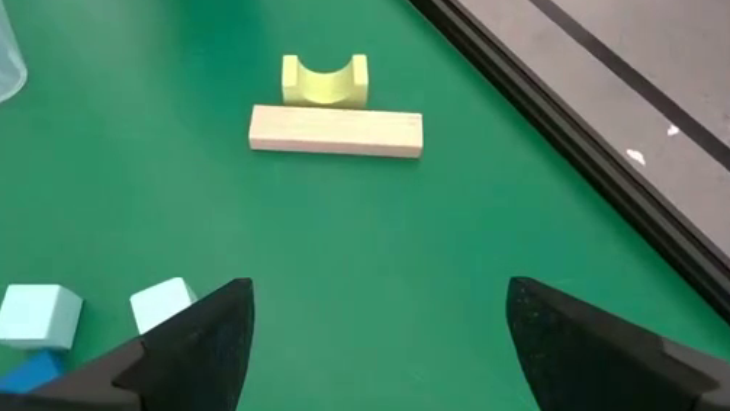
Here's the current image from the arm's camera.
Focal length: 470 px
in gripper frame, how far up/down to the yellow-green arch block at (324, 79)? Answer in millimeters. up 29 mm
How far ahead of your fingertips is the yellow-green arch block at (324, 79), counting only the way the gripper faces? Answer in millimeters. 263 mm
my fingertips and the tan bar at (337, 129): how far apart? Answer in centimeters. 23.0 cm
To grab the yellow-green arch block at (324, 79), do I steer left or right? left
